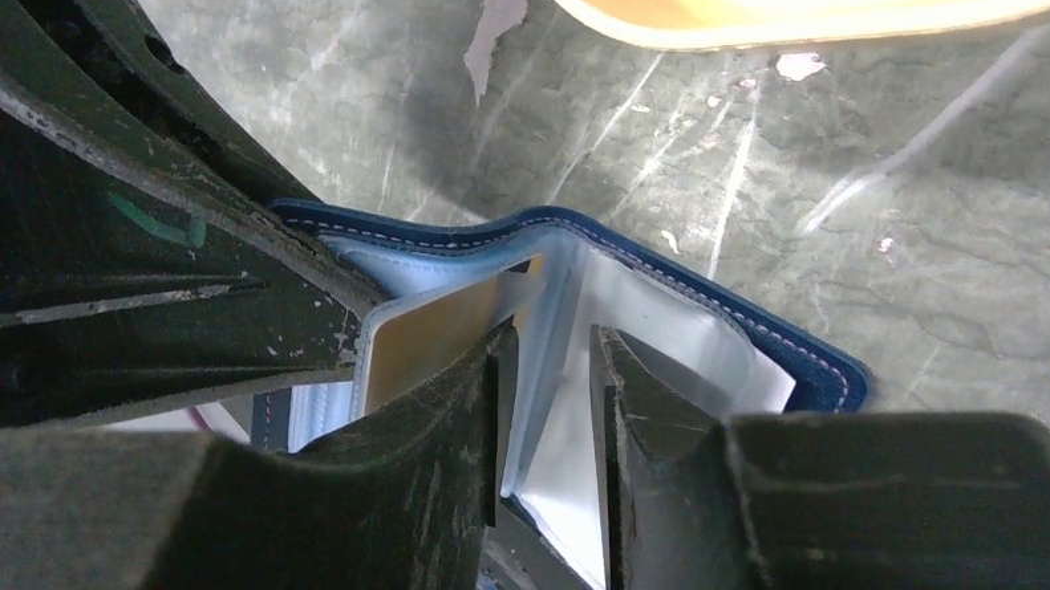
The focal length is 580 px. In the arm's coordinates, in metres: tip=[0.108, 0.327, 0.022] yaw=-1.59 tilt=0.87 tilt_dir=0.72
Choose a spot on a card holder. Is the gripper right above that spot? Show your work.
Card holder: pixel (540, 265)
Spot straight below the gripper: (565, 334)
Gap right in the picture ≈ -0.002 m
Gap up in the picture ≈ 0.019 m
Picture right, in the arm's axes = (cos(yaw), sin(yaw)) = (cos(-1.59), sin(-1.59)) = (-0.019, -1.000)
Picture up, in the arm's axes = (-sin(yaw), cos(yaw)) = (1.000, -0.019)
Move = gap right × picture right + gap up × picture up = -0.002 × (-0.019, -1.000) + 0.019 × (1.000, -0.019) = (0.019, 0.002) m
Target = tip + move = (0.108, 0.327) + (0.019, 0.002) = (0.127, 0.329) m
Length of the move = √(0.019² + 0.002²) = 0.019 m
Lined up (within 0.02 m)? 0.019 < 0.02, so yes
